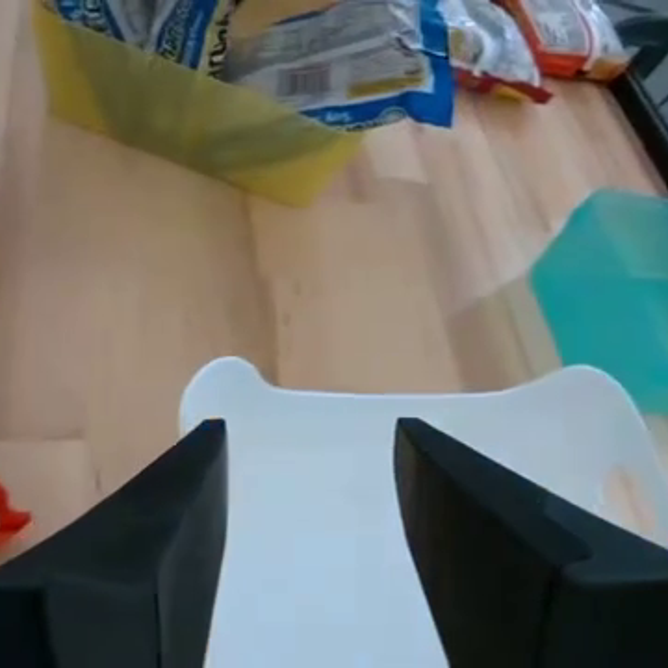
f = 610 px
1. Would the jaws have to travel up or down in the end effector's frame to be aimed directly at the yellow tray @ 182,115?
up
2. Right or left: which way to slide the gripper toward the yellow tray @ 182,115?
left
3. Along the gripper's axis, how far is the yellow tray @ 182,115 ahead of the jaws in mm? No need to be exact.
about 249mm
